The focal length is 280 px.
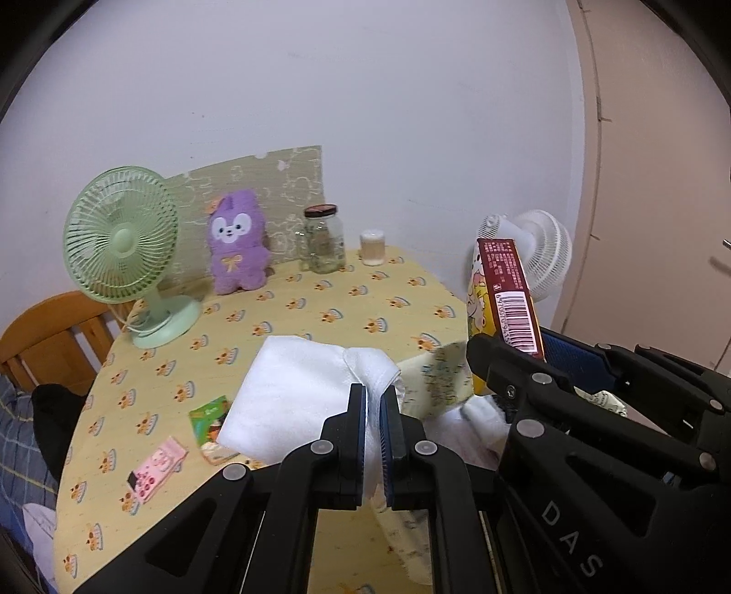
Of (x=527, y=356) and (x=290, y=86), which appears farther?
(x=290, y=86)

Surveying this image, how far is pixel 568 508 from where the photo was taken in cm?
3.4

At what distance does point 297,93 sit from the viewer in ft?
1.526

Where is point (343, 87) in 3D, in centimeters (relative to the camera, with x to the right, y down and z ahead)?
(-5.8, -54.1, 48.6)

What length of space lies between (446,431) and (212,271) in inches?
21.36

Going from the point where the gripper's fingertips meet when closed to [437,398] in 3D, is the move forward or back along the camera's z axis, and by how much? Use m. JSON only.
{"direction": "forward", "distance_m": 0.122}

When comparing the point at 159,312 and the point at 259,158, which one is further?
the point at 259,158

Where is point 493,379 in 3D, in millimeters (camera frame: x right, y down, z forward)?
(47, 22, 97)

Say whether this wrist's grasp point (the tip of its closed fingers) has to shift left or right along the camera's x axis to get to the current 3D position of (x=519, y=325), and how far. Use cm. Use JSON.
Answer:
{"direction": "right", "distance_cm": 6.4}

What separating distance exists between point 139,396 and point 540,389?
47.4 centimetres

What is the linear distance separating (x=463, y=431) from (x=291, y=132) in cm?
65.2

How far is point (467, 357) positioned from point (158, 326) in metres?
0.529

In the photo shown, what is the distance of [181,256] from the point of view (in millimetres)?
565

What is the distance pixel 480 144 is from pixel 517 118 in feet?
0.672

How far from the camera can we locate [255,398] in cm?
12.6

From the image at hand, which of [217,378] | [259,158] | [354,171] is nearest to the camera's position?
[217,378]

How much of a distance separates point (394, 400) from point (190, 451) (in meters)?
0.281

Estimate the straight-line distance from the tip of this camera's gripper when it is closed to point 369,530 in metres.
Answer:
0.153

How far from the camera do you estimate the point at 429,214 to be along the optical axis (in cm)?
74.0

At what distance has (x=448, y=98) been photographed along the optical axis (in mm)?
566

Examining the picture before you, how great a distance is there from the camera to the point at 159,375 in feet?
1.143

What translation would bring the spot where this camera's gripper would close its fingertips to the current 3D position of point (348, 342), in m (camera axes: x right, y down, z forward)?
(-0.028, -0.003, 0.272)

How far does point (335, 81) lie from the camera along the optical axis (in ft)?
1.551

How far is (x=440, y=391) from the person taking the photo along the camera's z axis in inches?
9.80

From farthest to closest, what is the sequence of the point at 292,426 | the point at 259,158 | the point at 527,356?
1. the point at 259,158
2. the point at 292,426
3. the point at 527,356

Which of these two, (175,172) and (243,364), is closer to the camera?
(243,364)

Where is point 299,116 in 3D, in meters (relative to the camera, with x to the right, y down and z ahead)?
(-0.157, -0.459, 0.500)
